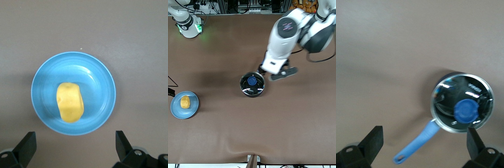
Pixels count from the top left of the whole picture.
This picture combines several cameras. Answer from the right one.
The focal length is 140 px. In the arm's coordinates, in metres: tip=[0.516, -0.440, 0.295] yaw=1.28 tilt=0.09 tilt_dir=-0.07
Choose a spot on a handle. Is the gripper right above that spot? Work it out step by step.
Handle: pixel (418, 146)
Spot straight below the gripper: (429, 84)
Offset right in the image ≈ -0.033 m
Offset up in the image ≈ -0.156 m
Image right, in the arm's axes = (cos(yaw), sin(yaw)) = (cos(1.28), sin(1.28)) = (0.287, 0.958)
Image up, in the arm's axes = (-sin(yaw), cos(yaw)) = (-0.958, 0.287)
Move = offset right * image right + offset up * image up = -0.033 * (0.287, 0.958) + (-0.156) * (-0.958, 0.287) = (0.140, -0.076) m
New position = tip + move = (0.516, -0.440) + (0.140, -0.076) = (0.656, -0.516) m
Length of the move = sqrt(0.140^2 + (-0.076)^2) = 0.159 m
Lined up (within 0.02 m)? 0.159 >= 0.02, so no
